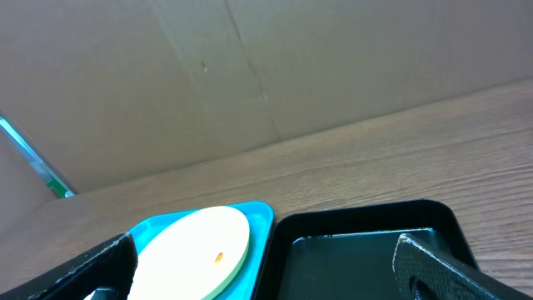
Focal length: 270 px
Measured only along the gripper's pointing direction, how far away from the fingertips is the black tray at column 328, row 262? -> 0.147 m ahead.
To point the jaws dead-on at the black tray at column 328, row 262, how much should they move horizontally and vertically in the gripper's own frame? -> Adjust 0.070 m right and 0.165 m down.
